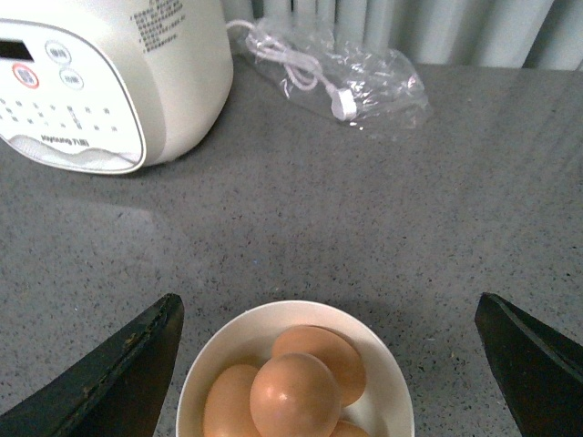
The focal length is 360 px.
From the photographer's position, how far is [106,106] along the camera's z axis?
0.274 meters

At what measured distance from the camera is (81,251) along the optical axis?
301 millimetres

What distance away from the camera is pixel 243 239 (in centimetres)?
30.5

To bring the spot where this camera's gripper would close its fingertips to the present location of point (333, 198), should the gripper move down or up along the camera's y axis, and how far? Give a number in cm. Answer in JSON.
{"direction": "up", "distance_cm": 4.6}

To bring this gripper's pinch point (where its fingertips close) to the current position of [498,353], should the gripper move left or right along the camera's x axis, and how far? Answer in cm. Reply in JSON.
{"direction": "right", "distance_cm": 4.5}

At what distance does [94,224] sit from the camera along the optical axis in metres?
0.319

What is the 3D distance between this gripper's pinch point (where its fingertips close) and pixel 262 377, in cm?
7.7

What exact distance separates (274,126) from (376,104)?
0.373ft

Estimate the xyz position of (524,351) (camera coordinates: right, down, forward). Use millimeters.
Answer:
(53, 30, 82)

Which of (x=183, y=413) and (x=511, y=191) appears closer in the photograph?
(x=183, y=413)

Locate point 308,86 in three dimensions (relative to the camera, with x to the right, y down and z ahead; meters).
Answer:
(0.019, -0.162, 0.430)

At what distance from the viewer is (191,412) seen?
18.5 centimetres

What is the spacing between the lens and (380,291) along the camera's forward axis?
0.888 feet

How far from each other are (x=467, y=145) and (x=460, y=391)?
25.8cm

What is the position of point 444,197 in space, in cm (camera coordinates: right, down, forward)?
(14.0, -2.4, 33.3)

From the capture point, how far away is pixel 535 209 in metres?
0.321

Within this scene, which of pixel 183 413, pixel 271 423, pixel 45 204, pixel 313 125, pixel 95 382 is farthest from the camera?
pixel 313 125

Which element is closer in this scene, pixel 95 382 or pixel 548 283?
pixel 95 382

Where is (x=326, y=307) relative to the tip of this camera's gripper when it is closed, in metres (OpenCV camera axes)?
(0.012, 0.026, 0.109)

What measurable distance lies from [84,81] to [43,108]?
0.179 feet

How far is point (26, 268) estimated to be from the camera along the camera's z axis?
29.1 centimetres

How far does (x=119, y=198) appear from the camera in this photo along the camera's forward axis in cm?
33.9

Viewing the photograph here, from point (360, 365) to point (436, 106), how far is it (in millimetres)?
342

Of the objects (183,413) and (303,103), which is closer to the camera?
(183,413)

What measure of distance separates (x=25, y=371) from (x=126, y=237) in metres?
0.118

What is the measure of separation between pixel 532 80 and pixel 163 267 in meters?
0.497

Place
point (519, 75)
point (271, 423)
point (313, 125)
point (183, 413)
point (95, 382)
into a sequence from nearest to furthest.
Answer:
point (95, 382), point (271, 423), point (183, 413), point (313, 125), point (519, 75)
